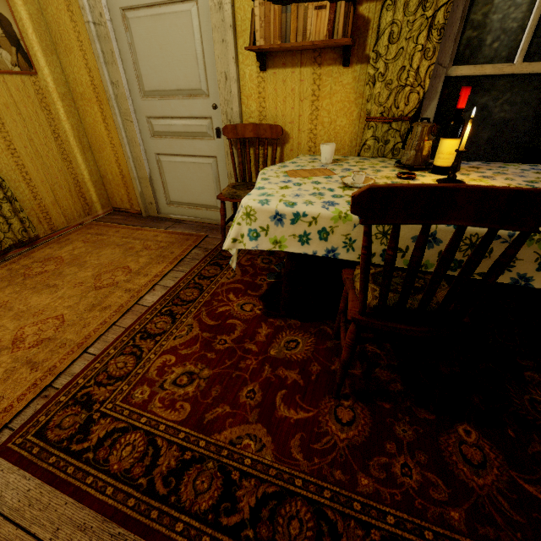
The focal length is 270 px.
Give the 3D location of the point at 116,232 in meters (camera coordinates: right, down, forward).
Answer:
(-1.80, -0.44, 3.16)

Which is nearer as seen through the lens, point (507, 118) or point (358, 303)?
point (358, 303)

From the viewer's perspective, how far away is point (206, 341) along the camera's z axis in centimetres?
174

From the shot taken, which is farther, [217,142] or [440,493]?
[217,142]

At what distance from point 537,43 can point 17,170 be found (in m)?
4.39

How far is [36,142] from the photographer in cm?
281

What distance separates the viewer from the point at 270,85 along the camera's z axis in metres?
2.35

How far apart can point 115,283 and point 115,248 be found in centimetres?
69

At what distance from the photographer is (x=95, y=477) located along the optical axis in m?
1.14

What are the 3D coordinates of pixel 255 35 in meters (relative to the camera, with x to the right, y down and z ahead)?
(-0.11, -1.78, 2.05)

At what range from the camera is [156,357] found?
1.65 meters

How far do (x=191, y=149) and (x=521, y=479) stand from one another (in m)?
3.44

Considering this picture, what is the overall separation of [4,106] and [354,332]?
3.63 metres

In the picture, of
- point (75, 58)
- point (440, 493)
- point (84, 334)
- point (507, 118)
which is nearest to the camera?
point (440, 493)

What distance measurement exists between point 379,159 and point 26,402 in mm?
2780

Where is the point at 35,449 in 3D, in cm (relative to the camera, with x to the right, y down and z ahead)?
(-107, 82, 123)

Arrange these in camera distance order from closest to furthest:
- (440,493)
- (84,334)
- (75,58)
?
(440,493) < (84,334) < (75,58)

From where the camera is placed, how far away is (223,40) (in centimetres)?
229

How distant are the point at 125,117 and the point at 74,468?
3.20 metres

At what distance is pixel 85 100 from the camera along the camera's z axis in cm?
303

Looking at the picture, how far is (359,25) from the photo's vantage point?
1.96 meters

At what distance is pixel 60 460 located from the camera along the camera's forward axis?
1194 mm

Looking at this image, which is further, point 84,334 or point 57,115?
point 57,115
